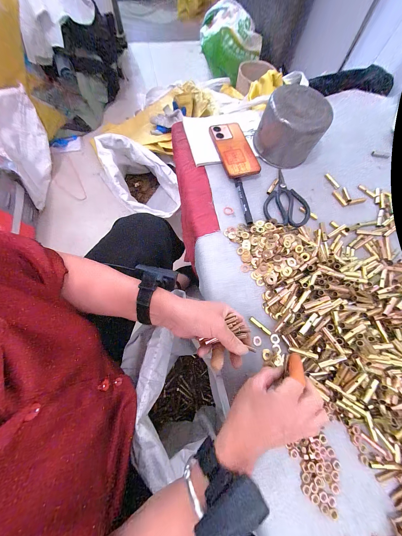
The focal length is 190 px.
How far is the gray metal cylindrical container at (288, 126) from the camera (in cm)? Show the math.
Edges: (315, 89), (266, 163)
Actual size parallel to the image plane ≈ 19.7 cm
Size in pixels = √((315 - 266)² + (163 - 89)²) = 89 px
Distance from the camera = focal length · actual size / size in pixels = 190 · 19.7 / 89 = 42.1 cm
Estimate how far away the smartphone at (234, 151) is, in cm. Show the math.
Edges: (223, 124), (246, 176)
Actual size parallel to the image plane ≈ 13.3 cm
Size in pixels = √((246 - 223)² + (176 - 124)²) = 57 px
Distance from the camera = focal length · actual size / size in pixels = 190 · 13.3 / 57 = 44.3 cm
